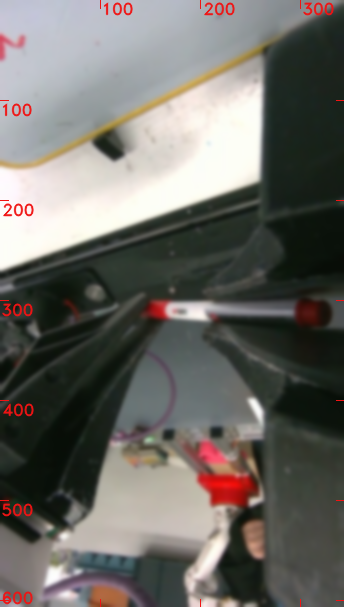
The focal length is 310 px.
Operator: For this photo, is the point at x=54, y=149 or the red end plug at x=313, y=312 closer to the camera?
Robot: The red end plug at x=313, y=312.
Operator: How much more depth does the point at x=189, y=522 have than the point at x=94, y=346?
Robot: 198.6 centimetres.
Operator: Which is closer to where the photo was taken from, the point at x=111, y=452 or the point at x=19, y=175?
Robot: The point at x=19, y=175.
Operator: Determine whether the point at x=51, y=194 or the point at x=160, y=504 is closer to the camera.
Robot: The point at x=51, y=194.
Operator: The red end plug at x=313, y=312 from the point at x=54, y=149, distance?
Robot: 27.1 centimetres.
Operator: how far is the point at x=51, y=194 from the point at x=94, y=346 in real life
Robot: 23.8 centimetres.
